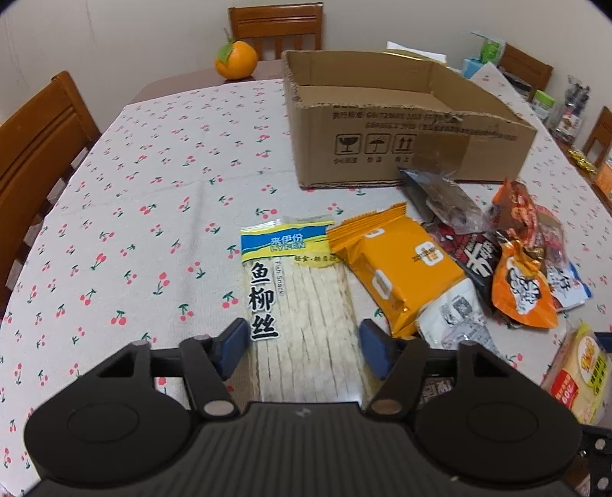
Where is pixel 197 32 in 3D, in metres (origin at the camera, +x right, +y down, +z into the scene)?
(-0.452, -0.962, 0.877)

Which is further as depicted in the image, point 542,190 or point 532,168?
point 532,168

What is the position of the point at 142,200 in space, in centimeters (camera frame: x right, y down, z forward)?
(-15.3, -5.4, 23.9)

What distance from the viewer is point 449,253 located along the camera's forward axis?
178 millimetres

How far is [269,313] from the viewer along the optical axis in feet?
0.538

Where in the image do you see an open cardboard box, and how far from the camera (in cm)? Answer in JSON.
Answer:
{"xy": [402, 126], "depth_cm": 19.6}

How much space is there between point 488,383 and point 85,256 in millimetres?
281

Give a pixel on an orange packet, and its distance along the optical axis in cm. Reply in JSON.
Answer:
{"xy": [398, 268], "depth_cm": 15.8}

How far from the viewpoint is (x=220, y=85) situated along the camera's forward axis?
430 mm

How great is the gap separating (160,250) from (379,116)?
195 millimetres

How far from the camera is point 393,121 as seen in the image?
19.1 centimetres

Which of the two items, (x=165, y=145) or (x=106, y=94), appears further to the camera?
(x=106, y=94)

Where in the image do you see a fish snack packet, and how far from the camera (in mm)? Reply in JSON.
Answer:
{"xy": [302, 306], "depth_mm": 165}

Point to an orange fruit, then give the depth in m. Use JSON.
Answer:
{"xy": [235, 59], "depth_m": 0.407}

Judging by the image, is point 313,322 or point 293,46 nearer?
point 313,322

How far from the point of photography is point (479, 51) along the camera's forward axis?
101.0cm

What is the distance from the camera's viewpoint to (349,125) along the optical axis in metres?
0.193

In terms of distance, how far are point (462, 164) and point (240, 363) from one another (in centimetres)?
25.0

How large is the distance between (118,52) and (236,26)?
0.570 m

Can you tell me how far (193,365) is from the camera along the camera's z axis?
0.259 feet

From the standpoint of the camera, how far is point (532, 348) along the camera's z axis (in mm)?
146
